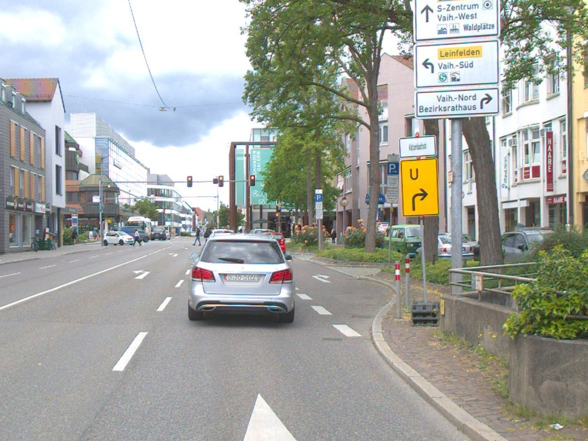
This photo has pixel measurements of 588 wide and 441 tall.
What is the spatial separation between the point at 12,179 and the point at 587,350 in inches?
1875

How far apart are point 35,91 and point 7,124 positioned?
1565cm

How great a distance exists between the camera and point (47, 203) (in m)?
58.0

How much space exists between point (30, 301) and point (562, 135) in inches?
1291

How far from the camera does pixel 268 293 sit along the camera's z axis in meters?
12.0

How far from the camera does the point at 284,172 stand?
6161cm

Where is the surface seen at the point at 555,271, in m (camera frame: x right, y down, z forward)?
(2.15, 0.40, 6.40)

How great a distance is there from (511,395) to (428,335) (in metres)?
4.32

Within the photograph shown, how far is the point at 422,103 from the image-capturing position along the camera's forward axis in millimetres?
13852

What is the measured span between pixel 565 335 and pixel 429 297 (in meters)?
11.0

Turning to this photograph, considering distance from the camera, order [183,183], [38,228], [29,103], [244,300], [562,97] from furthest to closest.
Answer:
[183,183] → [29,103] → [38,228] → [562,97] → [244,300]

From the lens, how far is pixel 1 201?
46.4 metres

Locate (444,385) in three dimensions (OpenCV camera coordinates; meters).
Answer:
(1.49, 1.56, 7.61)

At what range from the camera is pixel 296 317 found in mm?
12785

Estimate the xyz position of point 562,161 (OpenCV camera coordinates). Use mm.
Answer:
(14086, -2945, 40980)

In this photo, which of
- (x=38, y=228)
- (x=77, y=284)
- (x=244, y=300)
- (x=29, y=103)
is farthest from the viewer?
(x=29, y=103)

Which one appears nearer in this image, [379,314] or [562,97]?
[379,314]

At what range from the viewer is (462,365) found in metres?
8.62

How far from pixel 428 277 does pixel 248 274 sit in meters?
9.54

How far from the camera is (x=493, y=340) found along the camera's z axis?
9.06 metres

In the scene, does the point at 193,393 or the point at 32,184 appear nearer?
the point at 193,393

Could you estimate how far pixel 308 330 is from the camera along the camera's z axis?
474 inches

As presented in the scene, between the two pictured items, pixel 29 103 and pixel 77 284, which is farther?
pixel 29 103
